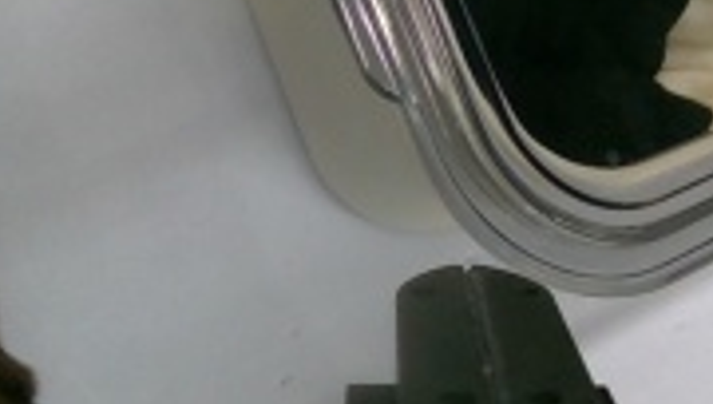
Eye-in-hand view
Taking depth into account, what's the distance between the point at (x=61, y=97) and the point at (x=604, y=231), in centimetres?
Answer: approx. 11 cm
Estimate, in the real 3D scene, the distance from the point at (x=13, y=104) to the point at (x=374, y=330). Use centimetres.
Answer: approx. 9 cm
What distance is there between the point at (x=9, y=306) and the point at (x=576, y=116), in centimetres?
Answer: approx. 11 cm
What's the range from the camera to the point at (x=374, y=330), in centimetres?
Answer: approx. 19 cm
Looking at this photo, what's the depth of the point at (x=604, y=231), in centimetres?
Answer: approx. 11 cm
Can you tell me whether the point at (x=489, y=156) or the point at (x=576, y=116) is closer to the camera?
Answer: the point at (x=489, y=156)
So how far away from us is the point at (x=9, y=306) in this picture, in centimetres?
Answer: approx. 16 cm
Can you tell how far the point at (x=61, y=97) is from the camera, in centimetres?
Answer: approx. 17 cm
